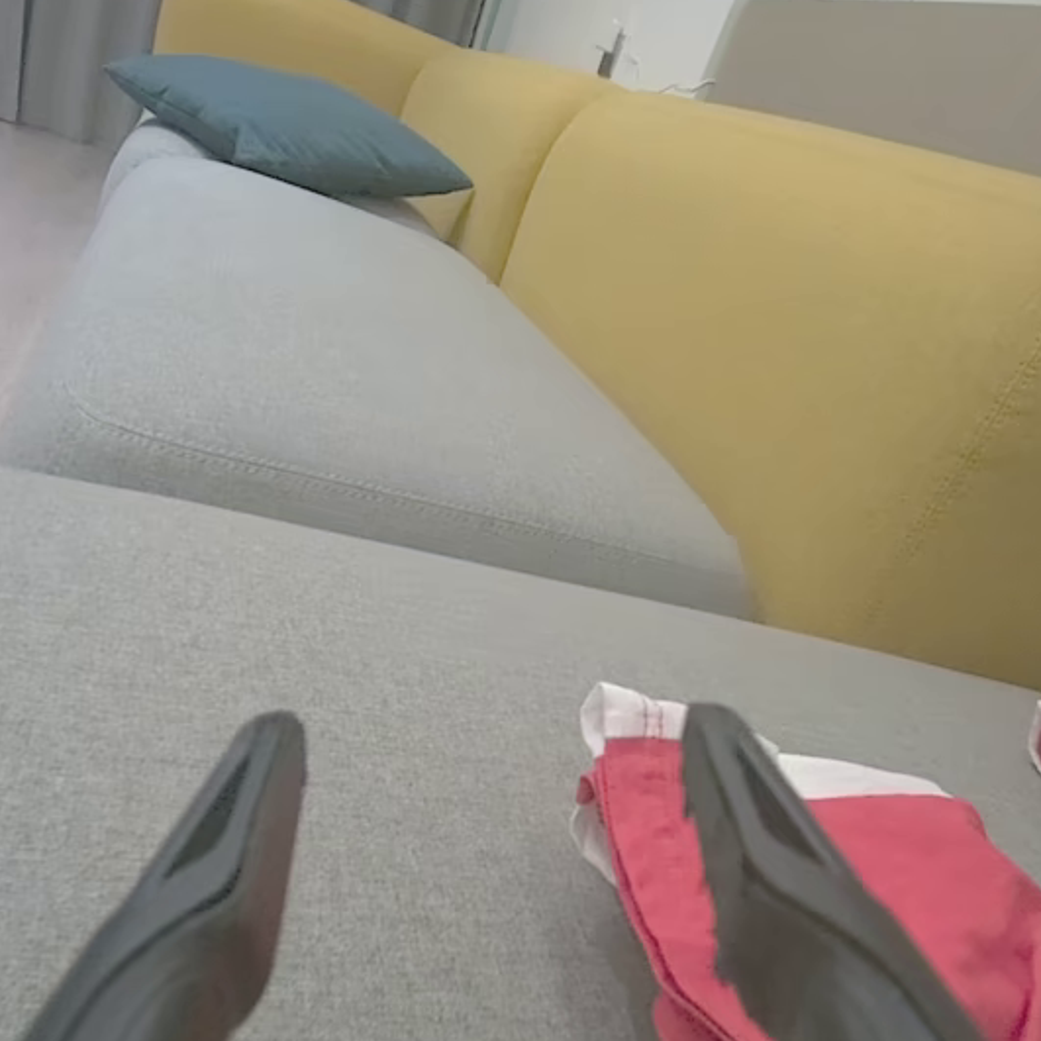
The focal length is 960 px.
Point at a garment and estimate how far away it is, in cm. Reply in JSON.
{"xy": [969, 904], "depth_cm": 27.5}
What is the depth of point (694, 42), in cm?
180.1
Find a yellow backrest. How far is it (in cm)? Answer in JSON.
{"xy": [951, 371], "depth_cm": 68.8}
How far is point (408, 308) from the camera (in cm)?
97.5
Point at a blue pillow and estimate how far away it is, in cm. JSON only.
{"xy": [273, 120], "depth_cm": 152.1}
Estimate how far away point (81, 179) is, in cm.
273.1
